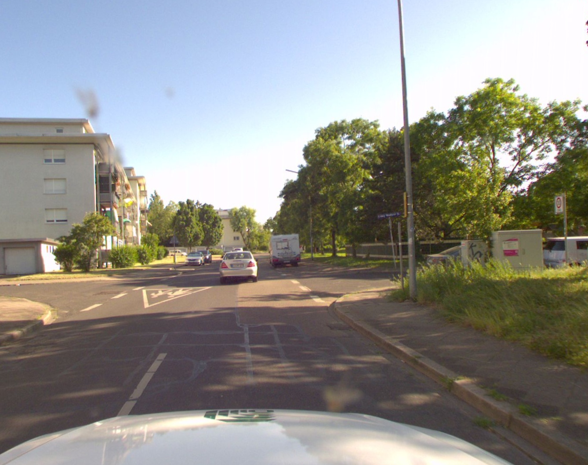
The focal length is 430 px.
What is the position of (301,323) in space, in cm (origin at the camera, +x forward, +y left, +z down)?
(912, -8, 192)

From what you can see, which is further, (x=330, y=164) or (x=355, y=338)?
(x=330, y=164)

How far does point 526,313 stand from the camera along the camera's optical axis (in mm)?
7652

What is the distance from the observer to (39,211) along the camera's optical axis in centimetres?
3622

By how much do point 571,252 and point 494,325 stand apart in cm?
1389

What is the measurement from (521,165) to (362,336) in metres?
23.7

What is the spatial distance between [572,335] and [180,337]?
573cm

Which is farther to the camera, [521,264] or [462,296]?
[521,264]

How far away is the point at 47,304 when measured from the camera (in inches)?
540

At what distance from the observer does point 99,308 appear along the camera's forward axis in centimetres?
1195

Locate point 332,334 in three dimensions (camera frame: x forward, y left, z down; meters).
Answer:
(8.17, -0.66, 1.90)

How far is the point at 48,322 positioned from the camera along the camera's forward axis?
10.0 m

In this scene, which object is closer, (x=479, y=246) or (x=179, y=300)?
(x=179, y=300)

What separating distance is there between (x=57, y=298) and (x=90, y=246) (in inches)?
674

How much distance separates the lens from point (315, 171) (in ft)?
117

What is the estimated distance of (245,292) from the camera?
14890 mm

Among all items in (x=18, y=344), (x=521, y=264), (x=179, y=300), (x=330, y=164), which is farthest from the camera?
(x=330, y=164)

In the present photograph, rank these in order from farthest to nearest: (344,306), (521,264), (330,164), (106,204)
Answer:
(106,204)
(330,164)
(521,264)
(344,306)

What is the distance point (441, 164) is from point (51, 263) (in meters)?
30.5

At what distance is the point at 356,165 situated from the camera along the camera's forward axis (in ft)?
108

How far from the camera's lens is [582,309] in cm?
721

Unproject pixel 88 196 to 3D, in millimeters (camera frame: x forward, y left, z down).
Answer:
(37675, 19454, -3322)

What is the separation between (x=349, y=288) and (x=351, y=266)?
42.3 ft
